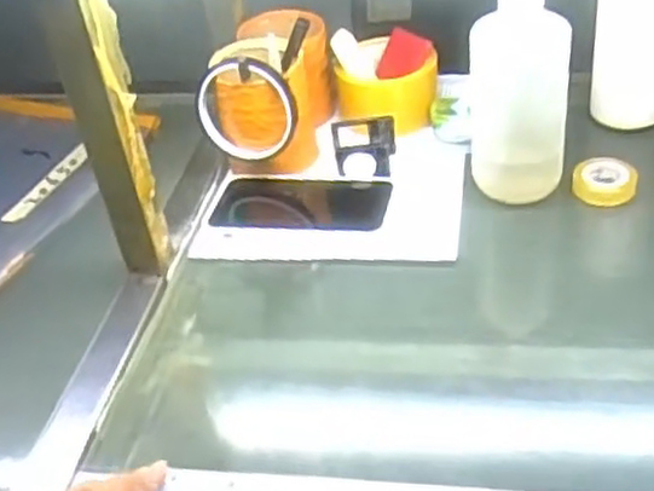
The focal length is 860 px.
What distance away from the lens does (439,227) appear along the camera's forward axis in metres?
0.665

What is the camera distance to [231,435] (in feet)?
1.767

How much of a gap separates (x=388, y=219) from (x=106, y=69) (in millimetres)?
242

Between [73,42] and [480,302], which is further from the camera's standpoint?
[480,302]

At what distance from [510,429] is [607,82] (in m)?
0.368

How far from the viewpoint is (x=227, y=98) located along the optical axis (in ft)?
2.339

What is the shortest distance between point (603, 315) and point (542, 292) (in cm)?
4.8

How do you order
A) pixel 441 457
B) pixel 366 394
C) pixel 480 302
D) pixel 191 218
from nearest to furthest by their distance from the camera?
pixel 441 457 < pixel 366 394 < pixel 480 302 < pixel 191 218

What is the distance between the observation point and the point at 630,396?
52.1 cm

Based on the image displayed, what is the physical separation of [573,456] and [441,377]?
10.2cm

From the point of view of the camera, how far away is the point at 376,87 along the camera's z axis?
771 millimetres

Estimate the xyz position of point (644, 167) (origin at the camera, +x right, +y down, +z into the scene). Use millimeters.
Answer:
(275, -67, 732)

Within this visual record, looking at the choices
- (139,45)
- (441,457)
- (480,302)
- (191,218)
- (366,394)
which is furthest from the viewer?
(139,45)

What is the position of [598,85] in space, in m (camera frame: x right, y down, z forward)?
(0.239, -0.141, 0.747)

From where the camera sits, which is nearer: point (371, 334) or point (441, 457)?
point (441, 457)

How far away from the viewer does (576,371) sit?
1.779ft

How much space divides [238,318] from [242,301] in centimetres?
1.8

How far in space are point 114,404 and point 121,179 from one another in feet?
0.514

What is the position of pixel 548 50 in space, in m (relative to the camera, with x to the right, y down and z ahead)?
(0.162, -0.143, 0.622)

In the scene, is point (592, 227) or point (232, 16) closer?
point (592, 227)

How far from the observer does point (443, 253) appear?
0.643 meters

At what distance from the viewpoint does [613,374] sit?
1.759 feet

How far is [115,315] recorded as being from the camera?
0.639 meters
